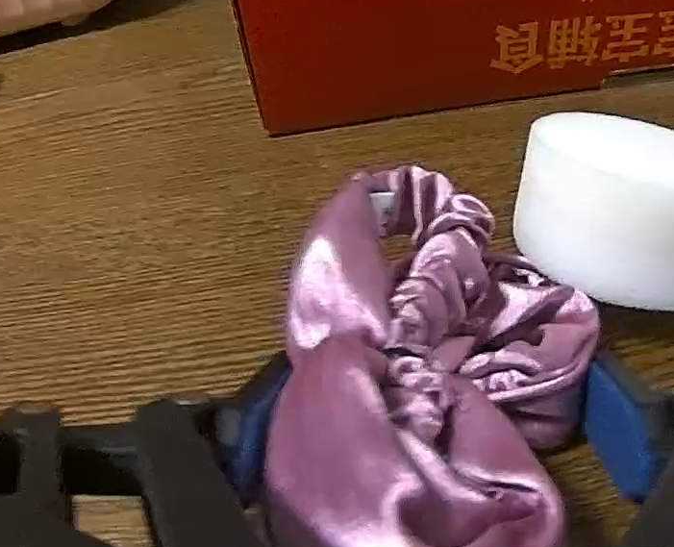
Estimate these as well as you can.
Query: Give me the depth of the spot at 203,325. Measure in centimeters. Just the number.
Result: 19.9
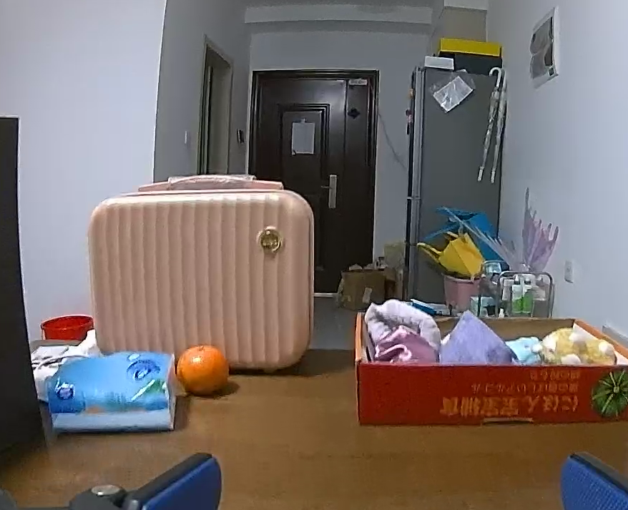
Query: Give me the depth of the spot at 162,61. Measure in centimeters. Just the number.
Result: 280.5
